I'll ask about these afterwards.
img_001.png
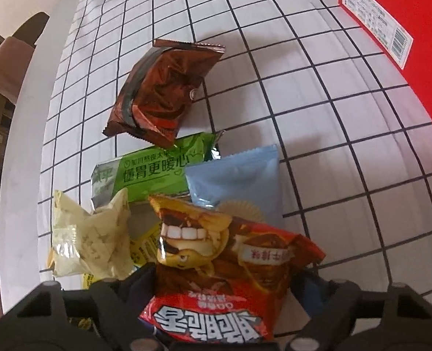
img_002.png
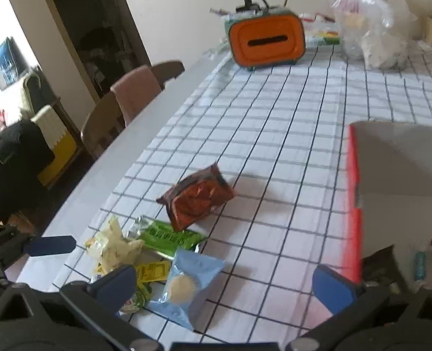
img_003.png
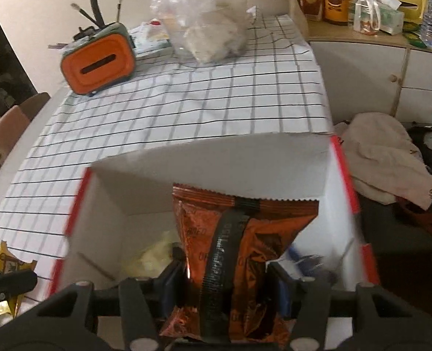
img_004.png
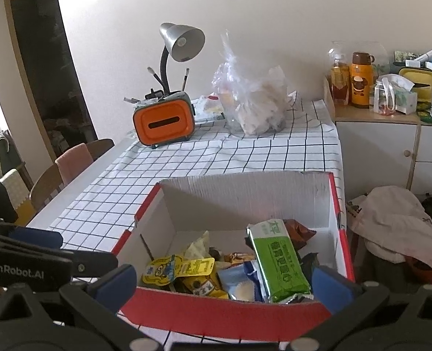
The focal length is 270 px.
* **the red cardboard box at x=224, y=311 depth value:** 24 centimeters
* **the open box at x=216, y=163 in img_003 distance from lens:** 30 centimeters
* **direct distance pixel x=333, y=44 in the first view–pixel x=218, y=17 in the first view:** 13 centimeters
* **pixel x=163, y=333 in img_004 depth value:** 31 centimeters
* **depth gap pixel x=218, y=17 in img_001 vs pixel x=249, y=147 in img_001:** 6 centimeters
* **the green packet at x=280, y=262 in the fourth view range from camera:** 29 centimeters
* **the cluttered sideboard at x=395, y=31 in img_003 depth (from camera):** 57 centimeters
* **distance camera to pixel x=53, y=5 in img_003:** 83 centimeters
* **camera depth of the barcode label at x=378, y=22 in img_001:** 17 centimeters
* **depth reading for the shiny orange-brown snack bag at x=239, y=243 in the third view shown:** 10 centimeters
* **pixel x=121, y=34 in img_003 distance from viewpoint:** 58 centimeters
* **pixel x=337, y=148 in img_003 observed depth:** 24 centimeters
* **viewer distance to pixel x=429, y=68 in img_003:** 56 centimeters
